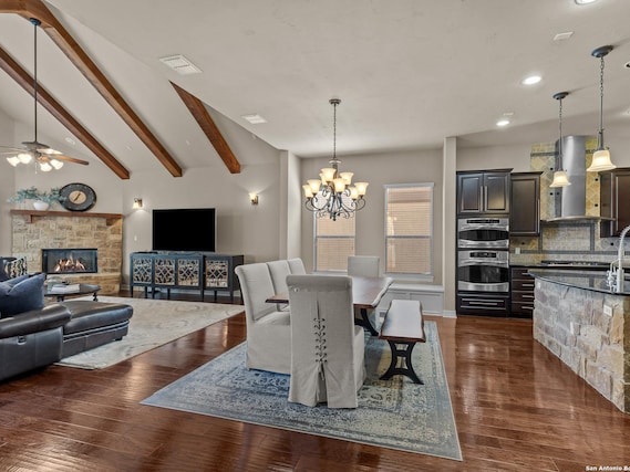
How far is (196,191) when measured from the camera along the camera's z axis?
7747 mm

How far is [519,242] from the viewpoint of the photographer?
5586 millimetres

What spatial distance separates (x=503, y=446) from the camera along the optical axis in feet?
6.67

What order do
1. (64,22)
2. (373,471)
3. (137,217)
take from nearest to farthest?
(373,471)
(64,22)
(137,217)

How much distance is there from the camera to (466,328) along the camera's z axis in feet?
15.3

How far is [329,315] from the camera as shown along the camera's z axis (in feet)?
7.98

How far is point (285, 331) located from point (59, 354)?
90.0 inches

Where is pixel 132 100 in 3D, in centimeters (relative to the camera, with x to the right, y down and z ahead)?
(-332, -248, 618)

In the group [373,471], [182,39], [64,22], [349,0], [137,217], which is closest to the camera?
[373,471]

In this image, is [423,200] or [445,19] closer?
[445,19]

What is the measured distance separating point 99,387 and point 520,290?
18.3 ft

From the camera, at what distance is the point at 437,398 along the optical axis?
265 cm

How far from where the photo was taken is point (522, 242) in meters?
5.58

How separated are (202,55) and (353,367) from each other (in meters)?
2.95

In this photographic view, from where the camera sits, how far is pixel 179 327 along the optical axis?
4.81 metres

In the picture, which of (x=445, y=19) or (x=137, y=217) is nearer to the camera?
(x=445, y=19)

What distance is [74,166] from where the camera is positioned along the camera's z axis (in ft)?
26.4

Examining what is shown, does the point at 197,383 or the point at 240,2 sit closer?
the point at 240,2

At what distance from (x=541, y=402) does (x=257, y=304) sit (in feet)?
8.44

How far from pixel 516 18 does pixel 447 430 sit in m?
2.95

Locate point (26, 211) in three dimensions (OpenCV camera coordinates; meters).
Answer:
(-5.99, -0.51, 7.14)

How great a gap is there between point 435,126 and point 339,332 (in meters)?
3.66

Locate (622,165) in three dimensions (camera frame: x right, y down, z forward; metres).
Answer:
(4.95, -1.14, 5.14)
